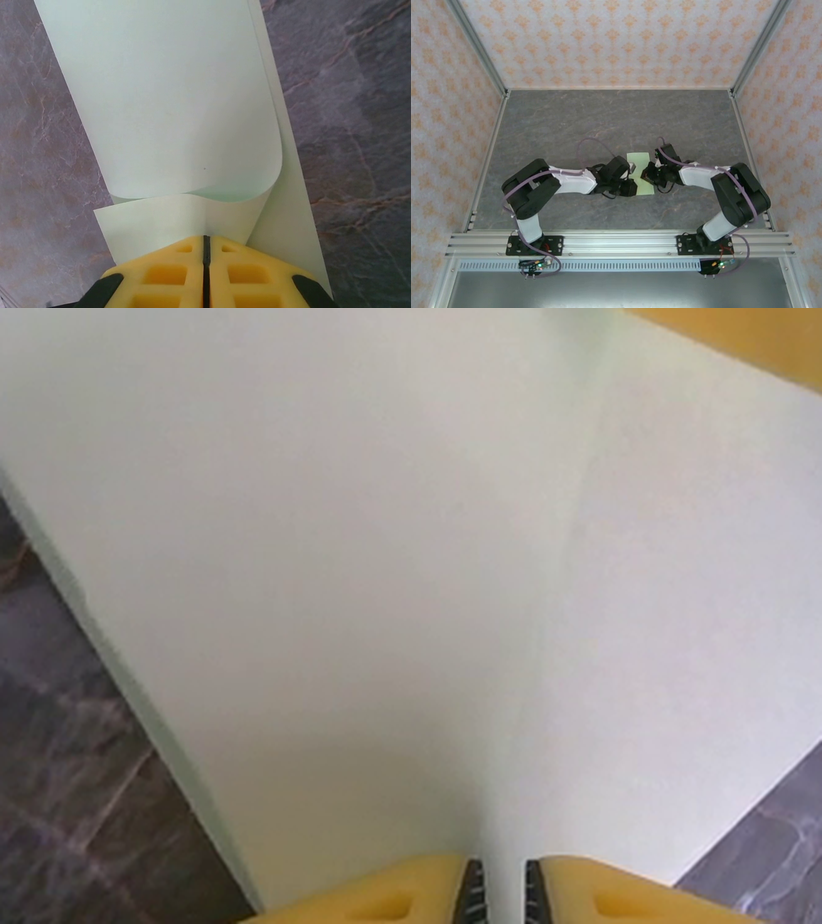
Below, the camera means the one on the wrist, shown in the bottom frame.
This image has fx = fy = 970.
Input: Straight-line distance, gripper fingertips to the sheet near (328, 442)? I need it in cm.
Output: I'd put it at 4.7 cm.
